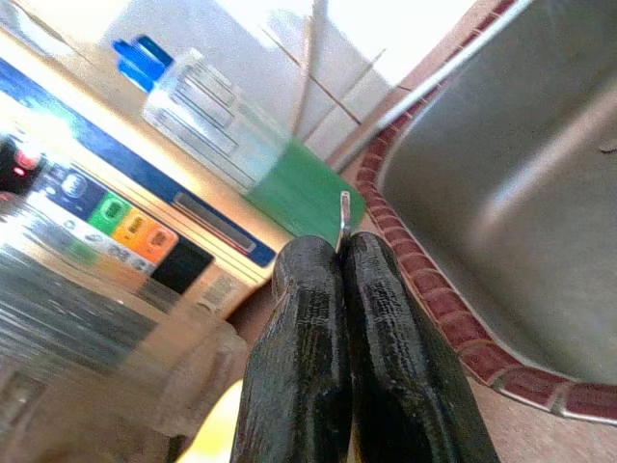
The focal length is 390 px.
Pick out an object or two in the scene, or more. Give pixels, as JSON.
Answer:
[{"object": "thin metal utensil", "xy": [343, 214]}]

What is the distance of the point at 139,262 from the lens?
30.4 centimetres

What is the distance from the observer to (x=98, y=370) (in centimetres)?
26.7

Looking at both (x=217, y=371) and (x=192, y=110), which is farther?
(x=217, y=371)

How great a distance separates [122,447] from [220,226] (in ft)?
0.555

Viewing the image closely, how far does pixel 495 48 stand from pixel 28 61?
1.186 ft

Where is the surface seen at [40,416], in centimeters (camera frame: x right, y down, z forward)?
(-17.6, 11.7, 24.6)

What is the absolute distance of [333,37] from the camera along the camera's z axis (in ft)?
1.361

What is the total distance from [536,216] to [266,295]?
0.264 m

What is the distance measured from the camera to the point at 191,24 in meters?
0.401

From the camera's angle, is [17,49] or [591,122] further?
[591,122]

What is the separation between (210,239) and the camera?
11.88 inches

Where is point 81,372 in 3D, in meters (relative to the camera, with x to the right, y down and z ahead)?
(-0.159, 0.095, 0.262)

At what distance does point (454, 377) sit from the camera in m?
0.061

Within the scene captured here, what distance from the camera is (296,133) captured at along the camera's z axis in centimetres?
45.2

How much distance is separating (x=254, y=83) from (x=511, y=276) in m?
0.328

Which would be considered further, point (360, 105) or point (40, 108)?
point (360, 105)

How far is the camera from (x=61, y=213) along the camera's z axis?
0.923 feet
